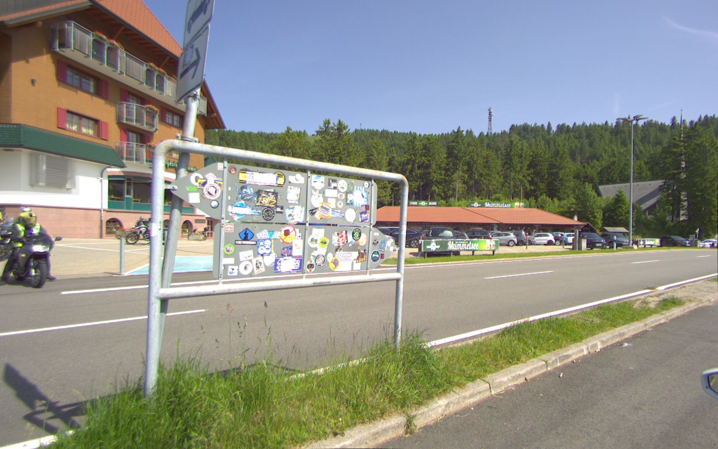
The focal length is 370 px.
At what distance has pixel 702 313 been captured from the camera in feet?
21.7

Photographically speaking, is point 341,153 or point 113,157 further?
point 341,153

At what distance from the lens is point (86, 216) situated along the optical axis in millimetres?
24616

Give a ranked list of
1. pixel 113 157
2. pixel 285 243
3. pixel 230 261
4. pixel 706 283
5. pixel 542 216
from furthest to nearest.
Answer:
pixel 542 216 → pixel 113 157 → pixel 706 283 → pixel 285 243 → pixel 230 261

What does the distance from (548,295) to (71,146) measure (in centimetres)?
2724

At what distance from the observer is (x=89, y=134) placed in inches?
1029

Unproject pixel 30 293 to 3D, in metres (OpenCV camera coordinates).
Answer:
(-6.76, 1.30, 7.52)

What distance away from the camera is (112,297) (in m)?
7.21

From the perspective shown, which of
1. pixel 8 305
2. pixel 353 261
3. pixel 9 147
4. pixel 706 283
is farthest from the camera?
pixel 9 147

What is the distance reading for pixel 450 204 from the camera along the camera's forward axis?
2771 inches

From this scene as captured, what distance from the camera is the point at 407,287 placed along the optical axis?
28.4 ft

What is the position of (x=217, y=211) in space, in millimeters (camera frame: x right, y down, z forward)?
(-872, -90, 2226)

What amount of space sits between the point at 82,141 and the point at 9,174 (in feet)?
14.3

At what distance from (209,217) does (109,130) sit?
31975 millimetres

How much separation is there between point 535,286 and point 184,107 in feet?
29.8

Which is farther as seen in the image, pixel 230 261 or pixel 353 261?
pixel 353 261

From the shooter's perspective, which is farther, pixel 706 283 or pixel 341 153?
pixel 341 153

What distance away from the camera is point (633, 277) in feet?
37.3

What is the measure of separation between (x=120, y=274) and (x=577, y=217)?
79684 millimetres

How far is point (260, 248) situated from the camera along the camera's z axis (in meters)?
2.39

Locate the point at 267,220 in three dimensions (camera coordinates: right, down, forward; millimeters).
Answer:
(-617, -44, 2409)

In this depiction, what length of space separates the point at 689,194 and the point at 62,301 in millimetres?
90168

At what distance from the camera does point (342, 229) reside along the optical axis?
274cm
